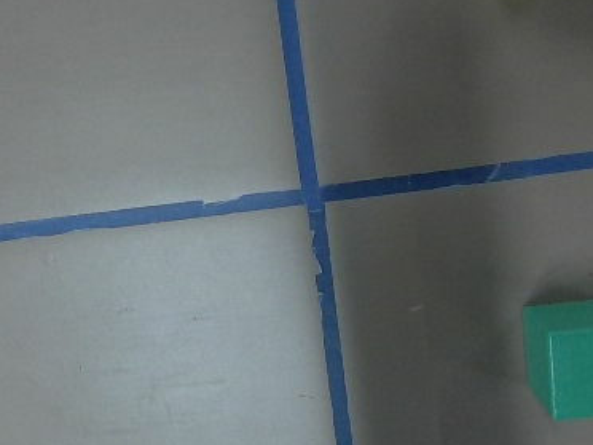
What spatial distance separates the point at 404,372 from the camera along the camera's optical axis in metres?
0.440

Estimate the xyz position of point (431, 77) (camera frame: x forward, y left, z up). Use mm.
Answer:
(408, -75, 81)

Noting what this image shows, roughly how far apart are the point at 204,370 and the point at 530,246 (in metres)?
0.204

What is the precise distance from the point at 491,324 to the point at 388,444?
0.315 ft

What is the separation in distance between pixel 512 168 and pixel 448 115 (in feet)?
0.155

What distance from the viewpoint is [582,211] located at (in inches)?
16.50

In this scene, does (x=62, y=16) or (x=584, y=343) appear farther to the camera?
(x=62, y=16)

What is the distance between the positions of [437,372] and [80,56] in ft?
0.902

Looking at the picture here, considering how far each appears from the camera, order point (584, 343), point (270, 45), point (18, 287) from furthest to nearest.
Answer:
1. point (18, 287)
2. point (270, 45)
3. point (584, 343)

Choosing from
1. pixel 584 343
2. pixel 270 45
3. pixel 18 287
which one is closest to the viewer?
pixel 584 343

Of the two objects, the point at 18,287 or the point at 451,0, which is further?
the point at 18,287

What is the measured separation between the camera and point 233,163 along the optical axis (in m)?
0.420

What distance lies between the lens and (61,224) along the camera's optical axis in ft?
1.407

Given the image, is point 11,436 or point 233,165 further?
point 11,436

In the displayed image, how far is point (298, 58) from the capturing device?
40.8cm

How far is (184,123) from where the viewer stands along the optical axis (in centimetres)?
41.6

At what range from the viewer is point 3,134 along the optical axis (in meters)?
0.420

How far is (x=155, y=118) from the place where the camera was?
41.6 centimetres

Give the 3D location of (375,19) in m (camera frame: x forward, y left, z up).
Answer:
(0.403, -0.043, 0.111)

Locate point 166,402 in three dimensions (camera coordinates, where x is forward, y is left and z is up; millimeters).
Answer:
(448, 78, -109)

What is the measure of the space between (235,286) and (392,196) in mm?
105

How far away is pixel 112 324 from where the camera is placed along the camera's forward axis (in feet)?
1.442

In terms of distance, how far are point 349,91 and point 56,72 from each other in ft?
0.540
